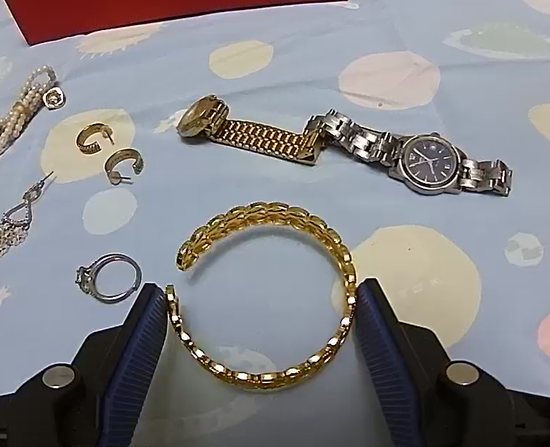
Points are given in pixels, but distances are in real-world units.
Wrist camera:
The segment joining the spot at (x=209, y=406) and the spot at (x=406, y=69) has a length of 168 mm.
Looking through the camera, the spot at (x=1, y=168) is about 202 mm away.
The spot at (x=433, y=125) sits 173 mm from the camera.
In the comparison between the spot at (x=406, y=69) and the spot at (x=209, y=406), the closer to the camera is the spot at (x=209, y=406).
